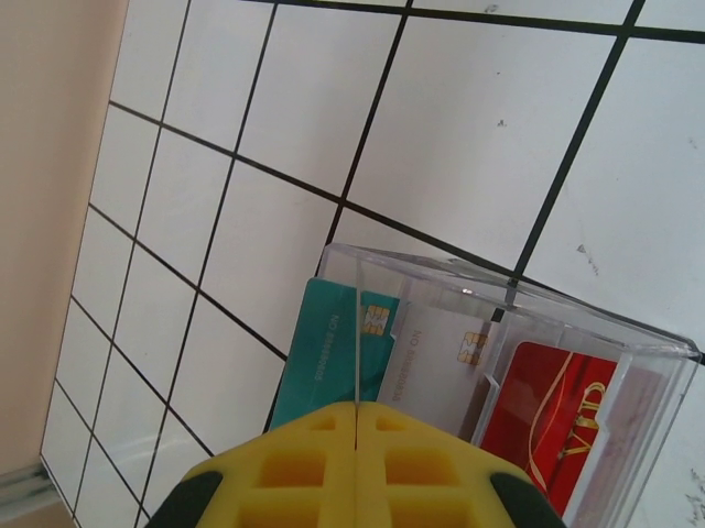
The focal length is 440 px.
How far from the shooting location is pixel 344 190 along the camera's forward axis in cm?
23.5

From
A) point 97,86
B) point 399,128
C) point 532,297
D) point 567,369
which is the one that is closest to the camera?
point 567,369

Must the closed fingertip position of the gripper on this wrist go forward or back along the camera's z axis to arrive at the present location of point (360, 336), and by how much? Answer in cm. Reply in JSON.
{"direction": "forward", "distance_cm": 6.6}

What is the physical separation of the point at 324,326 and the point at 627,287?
0.365 ft

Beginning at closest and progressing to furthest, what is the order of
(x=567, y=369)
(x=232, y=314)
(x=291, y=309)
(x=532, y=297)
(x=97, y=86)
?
1. (x=567, y=369)
2. (x=532, y=297)
3. (x=291, y=309)
4. (x=232, y=314)
5. (x=97, y=86)

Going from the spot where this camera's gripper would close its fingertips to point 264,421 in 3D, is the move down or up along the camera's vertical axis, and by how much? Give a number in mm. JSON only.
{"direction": "down", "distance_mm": 63}

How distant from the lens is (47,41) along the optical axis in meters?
0.378

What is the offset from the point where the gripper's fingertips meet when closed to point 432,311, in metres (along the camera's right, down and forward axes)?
(0.026, -0.019, 0.053)

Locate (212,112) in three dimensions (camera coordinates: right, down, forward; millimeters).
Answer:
(-98, -109, 306)

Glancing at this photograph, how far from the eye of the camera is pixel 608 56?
0.529 ft

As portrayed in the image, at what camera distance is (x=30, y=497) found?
51.1cm

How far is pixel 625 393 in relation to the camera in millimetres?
128

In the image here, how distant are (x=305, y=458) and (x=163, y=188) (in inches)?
12.55

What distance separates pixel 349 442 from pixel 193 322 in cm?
26.9

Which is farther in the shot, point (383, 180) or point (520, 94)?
point (383, 180)

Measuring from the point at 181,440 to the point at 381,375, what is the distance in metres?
0.236

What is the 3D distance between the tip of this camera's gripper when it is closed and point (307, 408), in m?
0.077

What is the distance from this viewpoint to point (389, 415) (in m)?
0.084

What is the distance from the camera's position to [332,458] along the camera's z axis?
2.72 inches

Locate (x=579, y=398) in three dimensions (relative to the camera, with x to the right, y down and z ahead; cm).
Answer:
(7.4, 4.2, 13.9)

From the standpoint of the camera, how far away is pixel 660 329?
5.94 inches

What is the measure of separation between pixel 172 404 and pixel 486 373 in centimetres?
27.1

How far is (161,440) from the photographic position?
0.341m

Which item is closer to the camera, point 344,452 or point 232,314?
point 344,452

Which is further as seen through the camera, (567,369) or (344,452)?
(567,369)

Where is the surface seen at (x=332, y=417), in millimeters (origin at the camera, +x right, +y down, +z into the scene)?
(-4, 29, 83)

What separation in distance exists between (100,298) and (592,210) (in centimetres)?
40.8
